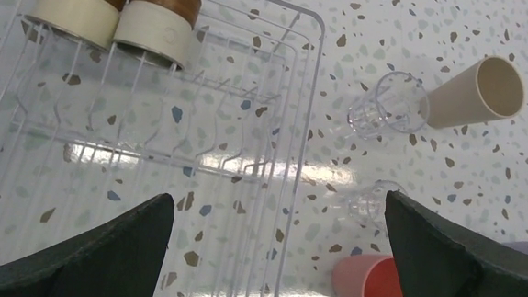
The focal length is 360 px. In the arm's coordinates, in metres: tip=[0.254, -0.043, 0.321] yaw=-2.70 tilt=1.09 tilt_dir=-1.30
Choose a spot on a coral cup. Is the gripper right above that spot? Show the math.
Coral cup: pixel (376, 291)
Spot straight below the gripper: (207, 211)
Error right in the picture ≈ 0.213 m
Error up in the picture ≈ -0.097 m
Picture right, in the arm's axes = (cos(yaw), sin(yaw)) = (cos(-2.70), sin(-2.70)) = (-0.904, -0.427)
Picture up, in the arm's axes = (-sin(yaw), cos(yaw)) = (0.427, -0.904)
Move = error right · picture right + error up · picture up = 0.213 · (-0.904, -0.427) + (-0.097) · (0.427, -0.904) = (-0.234, -0.003) m
New position = tip + move = (0.254, -0.043) + (-0.234, -0.003) = (0.020, -0.046) m
Distance to move = √((-0.234)² + (-0.003)²) = 0.234 m
Lined up (within 0.02 m)? 0.234 ≥ 0.02, so no
